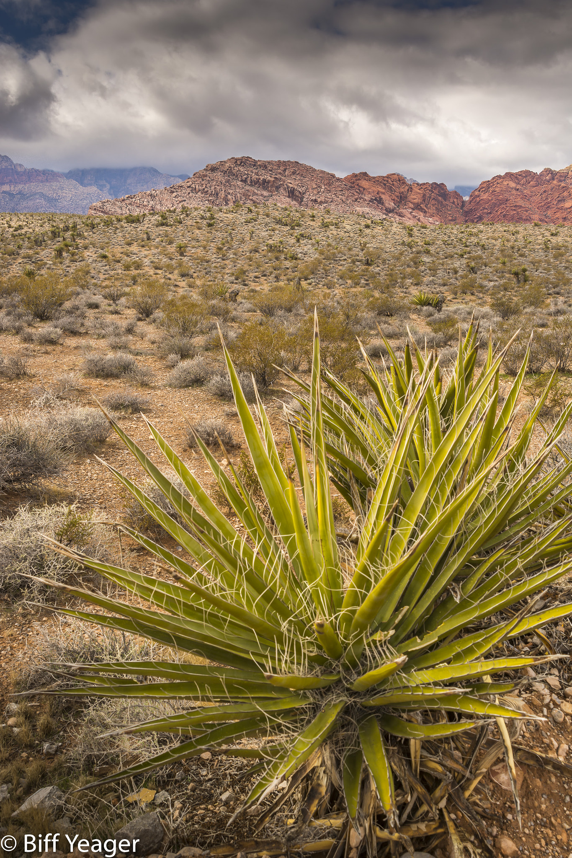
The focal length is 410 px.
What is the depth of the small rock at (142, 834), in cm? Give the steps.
Opposite edges: (118, 848), (162, 826)
True size ≈ 21.2 cm
Size in pixels = sqrt((162 - 118)^2 + (848 - 826)^2) = 49 px
Distance = focal length * true size / size in pixels = 410 * 21.2 / 49 = 177.4 cm
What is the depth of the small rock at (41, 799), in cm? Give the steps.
Opposite edges: (13, 812), (61, 804)
True size ≈ 22.3 cm
Size in pixels = sqrt((61 - 13)^2 + (812 - 804)^2) = 49 px
Distance = focal length * true size / size in pixels = 410 * 22.3 / 49 = 186.6 cm
